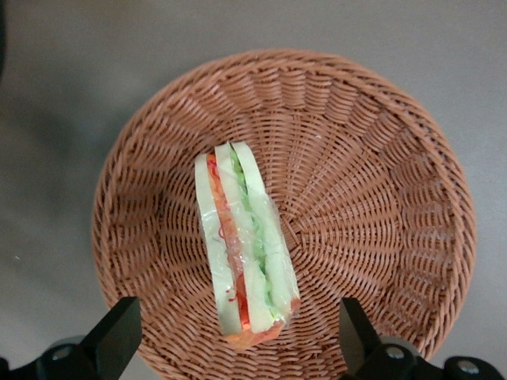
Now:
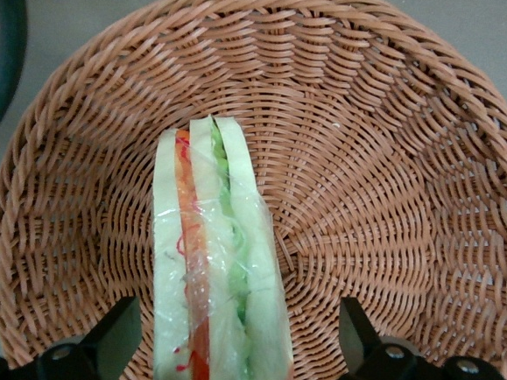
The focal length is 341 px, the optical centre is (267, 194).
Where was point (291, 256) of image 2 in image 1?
[296, 234]
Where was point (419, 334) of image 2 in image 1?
[397, 281]
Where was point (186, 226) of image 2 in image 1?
[222, 220]
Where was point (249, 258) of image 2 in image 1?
[263, 236]
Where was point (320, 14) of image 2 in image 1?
[295, 69]
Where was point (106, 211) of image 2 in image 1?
[162, 216]
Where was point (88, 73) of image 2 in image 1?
[145, 127]
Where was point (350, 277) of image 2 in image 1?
[340, 245]
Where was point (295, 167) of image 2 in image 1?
[292, 171]
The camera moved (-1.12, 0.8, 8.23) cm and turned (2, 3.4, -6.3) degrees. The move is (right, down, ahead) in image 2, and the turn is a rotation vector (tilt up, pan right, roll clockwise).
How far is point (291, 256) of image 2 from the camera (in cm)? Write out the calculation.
In image 1: (296, 234)
Lens distortion: small
Corrected for the turn = (296, 234) rotated by (-2, -3.4, 6.3) degrees = (271, 248)
Parallax in x = 271 - 291 = -20 px
Pixels from centre = 271 - 267 = 4 px
Depth = (focal length × move right - pixels from centre × move ahead) / parallax = (341 × (-1.12) - 4 × 8.23) / (-20) = (-381.92 - 32.92) / (-20) = -414.84 / (-20) = 20.7 cm
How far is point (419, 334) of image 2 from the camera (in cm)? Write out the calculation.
In image 1: (397, 281)
Lens distortion: small
Corrected for the turn = (397, 281) rotated by (-2, -3.4, 6.3) degrees = (365, 304)
Parallax in x = 365 - 419 = -54 px
Pixels from centre = 365 - 267 = 98 px
Depth = (focal length × move right - pixels from centre × move ahead) / parallax = (341 × (-1.12) - 98 × 8.23) / (-54) = (-381.92 - 806.54) / (-54) = -1188.46 / (-54) = 22.0 cm
